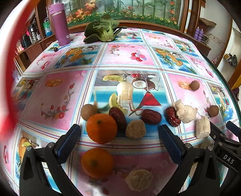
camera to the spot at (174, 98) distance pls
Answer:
The depth is 14.0 cm.
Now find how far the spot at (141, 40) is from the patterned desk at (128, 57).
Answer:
About 16.7 cm, straight-line.
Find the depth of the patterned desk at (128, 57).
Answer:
The camera is 21.0 cm from the patterned desk at (128, 57).
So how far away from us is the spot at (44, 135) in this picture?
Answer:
I'd estimate 9.9 cm.
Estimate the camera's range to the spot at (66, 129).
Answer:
The camera is 10.9 cm from the spot at (66, 129).
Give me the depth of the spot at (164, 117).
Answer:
12.0 cm or so.
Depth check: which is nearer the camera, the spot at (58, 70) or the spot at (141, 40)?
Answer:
The nearer one is the spot at (58, 70).
